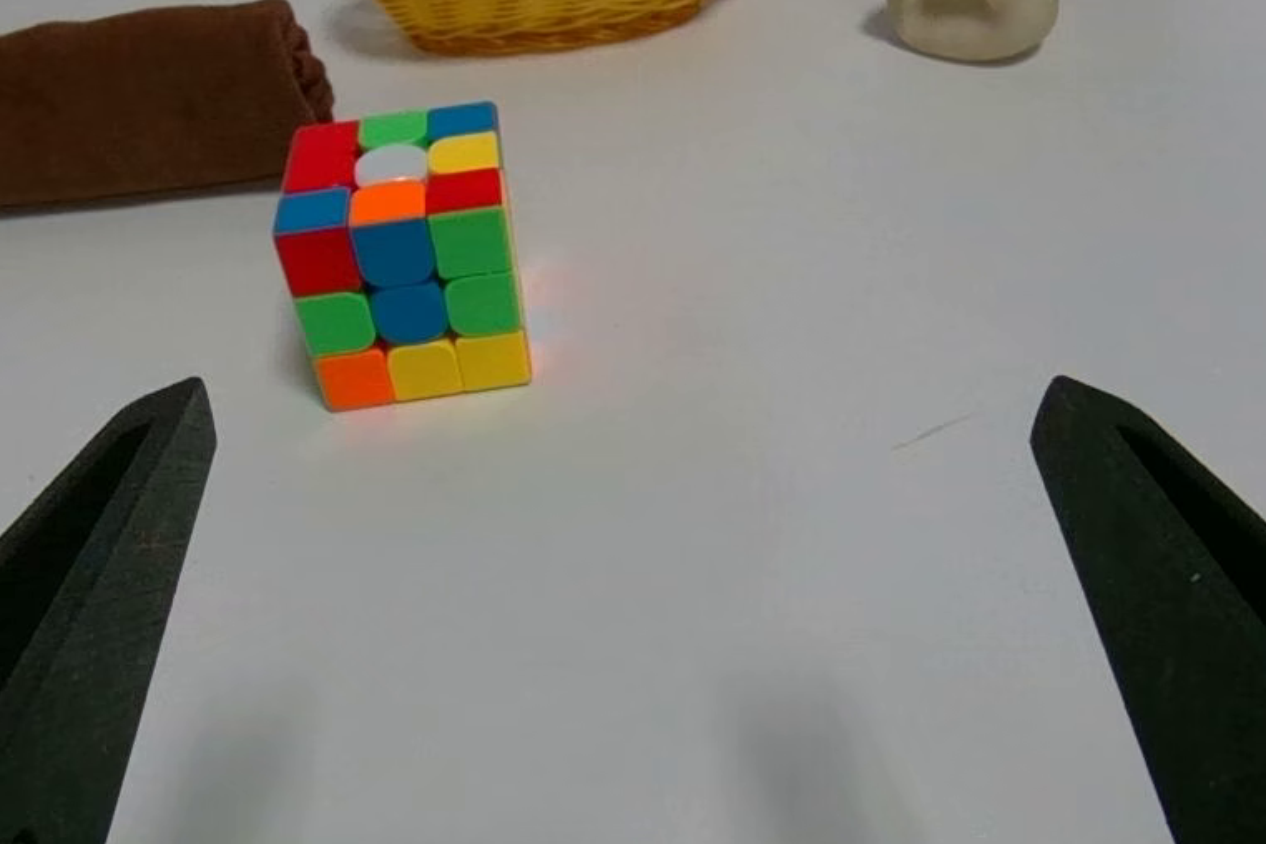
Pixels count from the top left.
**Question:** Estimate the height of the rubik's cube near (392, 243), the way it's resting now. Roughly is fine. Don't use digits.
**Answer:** Two inches.

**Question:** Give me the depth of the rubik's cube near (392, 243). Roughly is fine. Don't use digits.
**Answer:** Ten inches.

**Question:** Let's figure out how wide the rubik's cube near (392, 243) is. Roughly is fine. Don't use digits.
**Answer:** Two inches.

